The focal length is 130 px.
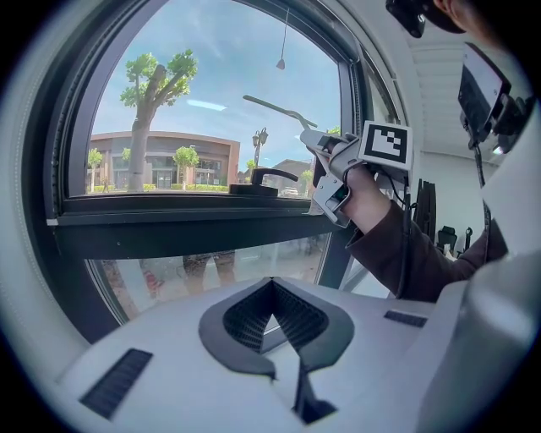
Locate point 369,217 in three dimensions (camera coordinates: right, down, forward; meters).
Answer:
(0.139, 0.003, 0.152)

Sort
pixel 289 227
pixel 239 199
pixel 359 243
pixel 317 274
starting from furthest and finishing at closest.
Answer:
pixel 317 274, pixel 289 227, pixel 239 199, pixel 359 243

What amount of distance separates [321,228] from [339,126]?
46.3 cm

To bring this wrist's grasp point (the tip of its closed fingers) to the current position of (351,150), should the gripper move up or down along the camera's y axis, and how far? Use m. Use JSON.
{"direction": "up", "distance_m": 0.140}

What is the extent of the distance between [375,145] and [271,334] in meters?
0.82

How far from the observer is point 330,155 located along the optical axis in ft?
0.60

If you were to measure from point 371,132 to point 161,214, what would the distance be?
0.32 metres

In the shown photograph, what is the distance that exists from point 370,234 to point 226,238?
9.35 inches

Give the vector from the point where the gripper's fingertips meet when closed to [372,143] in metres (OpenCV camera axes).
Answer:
(0.120, -0.145, 0.013)

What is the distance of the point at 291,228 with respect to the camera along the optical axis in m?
0.32

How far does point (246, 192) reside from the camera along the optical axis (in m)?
0.27

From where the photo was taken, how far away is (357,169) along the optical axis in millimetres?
152

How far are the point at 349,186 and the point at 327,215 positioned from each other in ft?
0.17

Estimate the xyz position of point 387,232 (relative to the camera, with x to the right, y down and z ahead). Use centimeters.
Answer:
(15.4, 2.1, 13.3)

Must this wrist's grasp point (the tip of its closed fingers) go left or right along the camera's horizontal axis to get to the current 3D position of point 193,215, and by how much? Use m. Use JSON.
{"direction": "left", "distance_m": 0.135}

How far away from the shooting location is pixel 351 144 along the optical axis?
14.1 centimetres

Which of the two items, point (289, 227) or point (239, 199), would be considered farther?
point (289, 227)

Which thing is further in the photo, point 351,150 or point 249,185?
point 249,185

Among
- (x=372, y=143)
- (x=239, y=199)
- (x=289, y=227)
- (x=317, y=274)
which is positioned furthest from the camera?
(x=317, y=274)

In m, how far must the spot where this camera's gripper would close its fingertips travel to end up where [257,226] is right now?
0.16

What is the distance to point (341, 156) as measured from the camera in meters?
0.15

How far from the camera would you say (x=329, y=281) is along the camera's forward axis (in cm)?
58.8

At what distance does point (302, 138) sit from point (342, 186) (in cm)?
12.8

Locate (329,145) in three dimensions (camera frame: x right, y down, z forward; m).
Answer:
(0.095, -0.115, 0.181)

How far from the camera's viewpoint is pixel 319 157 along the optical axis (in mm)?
206

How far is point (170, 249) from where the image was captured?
183 millimetres

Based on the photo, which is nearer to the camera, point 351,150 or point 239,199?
point 351,150
